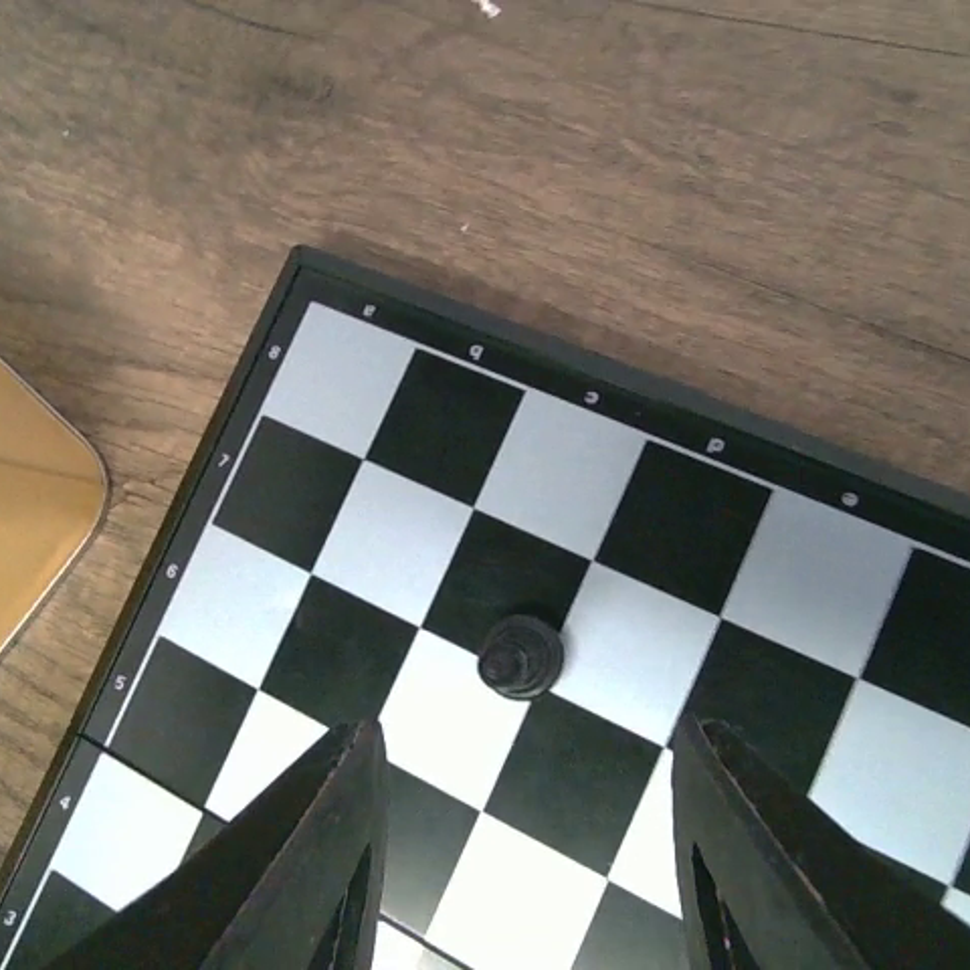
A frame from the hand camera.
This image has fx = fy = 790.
L/R of the chessboard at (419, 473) w.r.t. gripper: left
jaw tips to the chessboard forward along the gripper's axis: 10.7 centimetres
range to the yellow tray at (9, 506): 19.7 centimetres
the yellow tray horizontal side vs hand: left
the black pawn left-right offset relative to the gripper: left: 0.1 centimetres
depth reading for the black pawn: 17.8 centimetres
